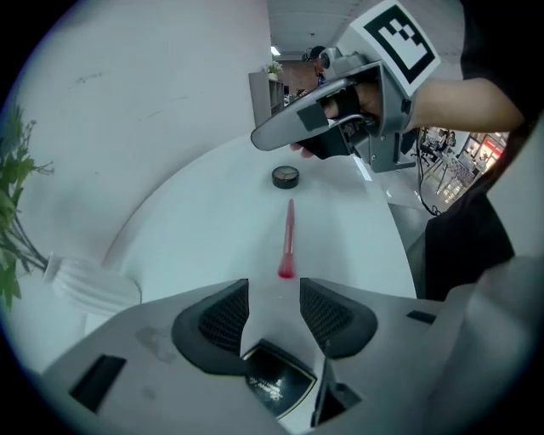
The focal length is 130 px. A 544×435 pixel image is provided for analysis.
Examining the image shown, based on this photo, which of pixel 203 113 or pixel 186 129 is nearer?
pixel 186 129

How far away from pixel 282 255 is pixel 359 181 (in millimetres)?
214

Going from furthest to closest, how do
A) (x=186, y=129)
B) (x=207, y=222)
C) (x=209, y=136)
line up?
(x=209, y=136)
(x=186, y=129)
(x=207, y=222)

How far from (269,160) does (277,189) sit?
0.108 meters

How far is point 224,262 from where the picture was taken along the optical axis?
144mm

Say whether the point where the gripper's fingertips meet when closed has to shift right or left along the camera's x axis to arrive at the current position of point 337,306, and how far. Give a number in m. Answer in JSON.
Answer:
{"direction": "right", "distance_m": 0.026}

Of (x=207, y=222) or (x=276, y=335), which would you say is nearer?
(x=276, y=335)

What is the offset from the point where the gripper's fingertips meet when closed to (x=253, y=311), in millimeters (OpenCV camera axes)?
(-28, 42, 2)

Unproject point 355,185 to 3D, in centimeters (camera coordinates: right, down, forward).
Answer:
(15.7, -6.1, 21.8)

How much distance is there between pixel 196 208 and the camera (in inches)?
7.91

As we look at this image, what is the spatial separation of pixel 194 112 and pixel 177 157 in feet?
0.599

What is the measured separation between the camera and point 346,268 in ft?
0.432

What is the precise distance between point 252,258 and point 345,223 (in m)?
0.136

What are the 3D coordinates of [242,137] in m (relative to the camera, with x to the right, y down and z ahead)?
(-0.106, -0.277, 0.394)

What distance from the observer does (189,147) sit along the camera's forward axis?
13.94 inches

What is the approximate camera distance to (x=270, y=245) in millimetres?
156

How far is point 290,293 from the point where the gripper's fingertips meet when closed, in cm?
3.0

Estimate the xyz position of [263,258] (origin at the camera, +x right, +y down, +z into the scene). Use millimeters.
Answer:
(-12, 49, 146)

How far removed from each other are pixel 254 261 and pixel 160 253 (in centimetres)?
14.6

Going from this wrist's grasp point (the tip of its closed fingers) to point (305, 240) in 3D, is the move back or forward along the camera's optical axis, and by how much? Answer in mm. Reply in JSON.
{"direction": "forward", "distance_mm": 48}

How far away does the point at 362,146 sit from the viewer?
0.111 meters

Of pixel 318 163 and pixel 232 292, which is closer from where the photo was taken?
pixel 232 292

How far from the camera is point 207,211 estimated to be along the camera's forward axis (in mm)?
196

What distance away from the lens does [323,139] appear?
14.2cm

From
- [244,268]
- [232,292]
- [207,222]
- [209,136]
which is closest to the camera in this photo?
[232,292]

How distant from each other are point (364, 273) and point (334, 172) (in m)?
0.199

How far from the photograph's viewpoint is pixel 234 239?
16.3cm
